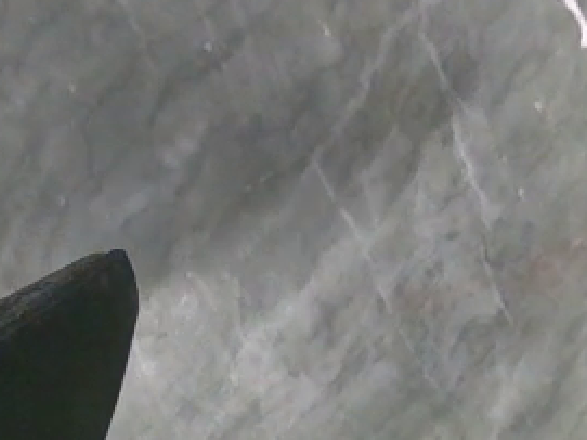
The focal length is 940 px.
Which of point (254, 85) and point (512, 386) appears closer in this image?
point (254, 85)

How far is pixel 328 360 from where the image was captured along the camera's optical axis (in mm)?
203

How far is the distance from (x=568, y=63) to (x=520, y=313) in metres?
0.06

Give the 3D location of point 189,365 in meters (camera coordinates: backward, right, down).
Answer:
(-0.194, -0.020, 0.029)

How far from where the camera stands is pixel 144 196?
181 millimetres

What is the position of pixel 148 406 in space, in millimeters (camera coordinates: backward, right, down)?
(-194, -28, 37)

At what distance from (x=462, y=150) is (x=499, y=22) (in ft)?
0.09

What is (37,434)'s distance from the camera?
0.399 ft

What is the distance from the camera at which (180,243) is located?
18.6 centimetres

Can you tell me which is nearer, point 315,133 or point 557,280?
point 315,133

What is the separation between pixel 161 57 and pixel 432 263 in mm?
73

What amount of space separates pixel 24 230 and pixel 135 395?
0.131 ft

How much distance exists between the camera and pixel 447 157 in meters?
0.20

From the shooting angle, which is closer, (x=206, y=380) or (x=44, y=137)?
(x=44, y=137)

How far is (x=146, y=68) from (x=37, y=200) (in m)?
0.03

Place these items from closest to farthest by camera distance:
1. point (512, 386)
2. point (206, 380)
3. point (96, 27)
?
point (96, 27), point (206, 380), point (512, 386)

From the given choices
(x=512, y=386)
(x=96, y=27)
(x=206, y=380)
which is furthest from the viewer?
(x=512, y=386)

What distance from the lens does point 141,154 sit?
179 mm

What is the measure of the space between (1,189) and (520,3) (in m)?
0.11

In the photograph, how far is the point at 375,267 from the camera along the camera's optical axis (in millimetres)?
200

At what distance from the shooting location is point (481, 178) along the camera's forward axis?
202 mm

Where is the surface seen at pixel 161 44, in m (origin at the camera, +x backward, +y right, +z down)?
(-0.174, -0.023, -0.032)

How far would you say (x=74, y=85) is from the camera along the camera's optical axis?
0.17 meters
